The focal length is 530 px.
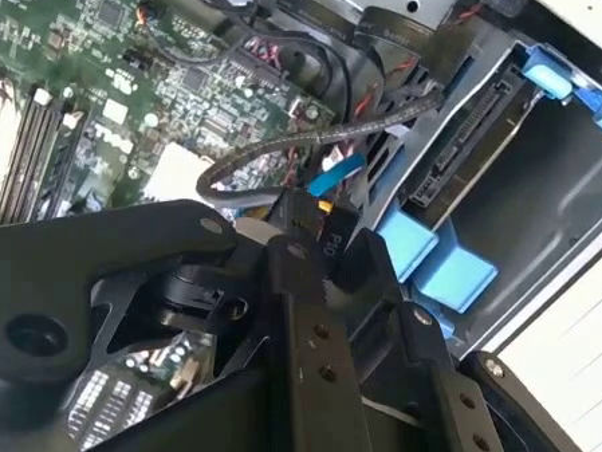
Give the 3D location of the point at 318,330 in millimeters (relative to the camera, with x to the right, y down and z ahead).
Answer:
(3, 18, 93)

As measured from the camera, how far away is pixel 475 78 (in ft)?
0.634

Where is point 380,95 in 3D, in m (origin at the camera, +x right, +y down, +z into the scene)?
(0.040, -0.065, 0.270)

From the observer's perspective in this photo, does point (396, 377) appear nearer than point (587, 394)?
Yes

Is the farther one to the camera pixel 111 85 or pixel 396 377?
pixel 111 85

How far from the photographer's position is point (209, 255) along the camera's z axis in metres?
0.107

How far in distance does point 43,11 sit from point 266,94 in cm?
13.8

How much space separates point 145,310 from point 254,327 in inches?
0.87

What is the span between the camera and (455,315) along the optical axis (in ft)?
0.753

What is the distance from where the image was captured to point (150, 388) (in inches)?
17.35

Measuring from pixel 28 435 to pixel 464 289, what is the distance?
18.6cm

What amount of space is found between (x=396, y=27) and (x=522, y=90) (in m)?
0.072

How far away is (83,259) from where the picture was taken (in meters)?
0.084

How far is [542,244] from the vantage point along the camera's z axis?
0.225 meters

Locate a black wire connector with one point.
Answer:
(334, 238)

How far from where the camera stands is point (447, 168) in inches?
7.97

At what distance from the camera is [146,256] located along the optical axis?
0.306 feet

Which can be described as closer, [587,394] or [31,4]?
[31,4]
